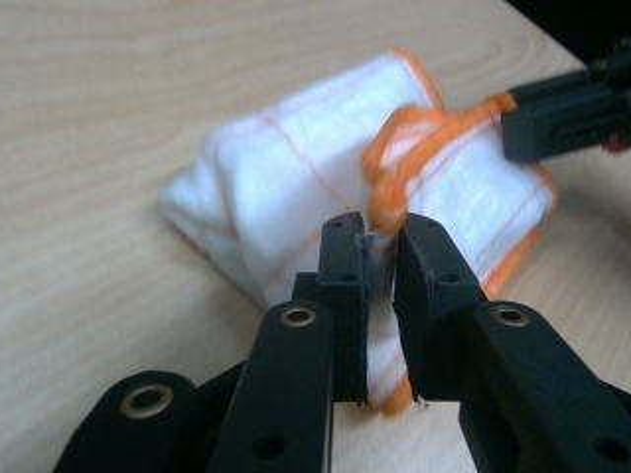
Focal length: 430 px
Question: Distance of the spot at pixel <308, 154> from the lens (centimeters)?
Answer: 14.5 cm.

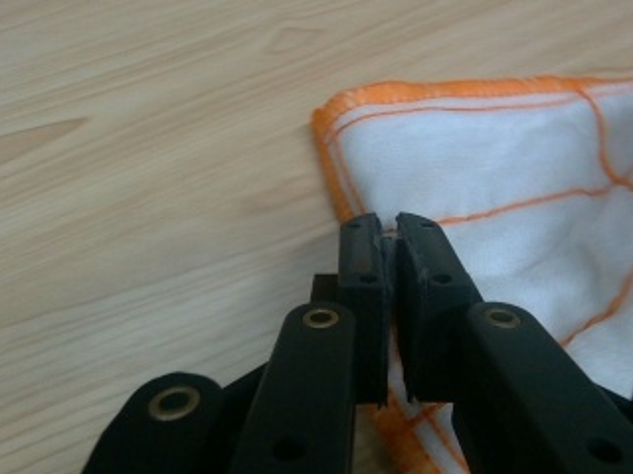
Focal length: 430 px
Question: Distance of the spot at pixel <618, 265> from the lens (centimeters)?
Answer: 9.2 cm.

